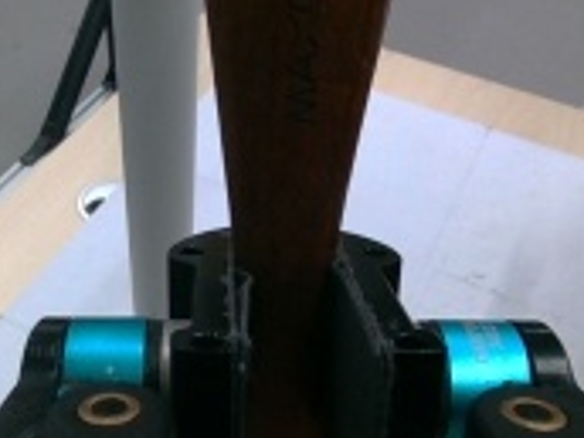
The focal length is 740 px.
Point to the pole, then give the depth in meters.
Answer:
(151, 69), 0.181 meters

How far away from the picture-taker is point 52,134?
5.262ft

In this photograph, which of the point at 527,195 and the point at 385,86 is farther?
the point at 385,86

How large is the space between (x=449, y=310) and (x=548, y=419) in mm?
500

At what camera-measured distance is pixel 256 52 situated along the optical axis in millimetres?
78

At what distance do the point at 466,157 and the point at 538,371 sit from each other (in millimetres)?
623

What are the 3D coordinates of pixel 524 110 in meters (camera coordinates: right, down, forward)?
(0.226, -0.106, 0.763)

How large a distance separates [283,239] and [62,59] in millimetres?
1863

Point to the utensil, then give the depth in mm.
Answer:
[303, 56], 78 mm

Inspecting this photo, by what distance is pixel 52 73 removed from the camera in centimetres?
177.8

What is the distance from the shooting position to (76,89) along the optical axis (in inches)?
62.70

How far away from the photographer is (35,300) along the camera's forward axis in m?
0.526

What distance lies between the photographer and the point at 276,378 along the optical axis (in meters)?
0.100

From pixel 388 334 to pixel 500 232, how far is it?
566mm

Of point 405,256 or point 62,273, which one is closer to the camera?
point 62,273

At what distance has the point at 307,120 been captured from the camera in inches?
3.26

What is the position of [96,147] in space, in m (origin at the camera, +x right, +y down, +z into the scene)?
(-0.179, -0.065, 0.662)

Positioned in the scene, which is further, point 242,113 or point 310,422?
point 310,422

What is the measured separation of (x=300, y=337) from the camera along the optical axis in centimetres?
9.8
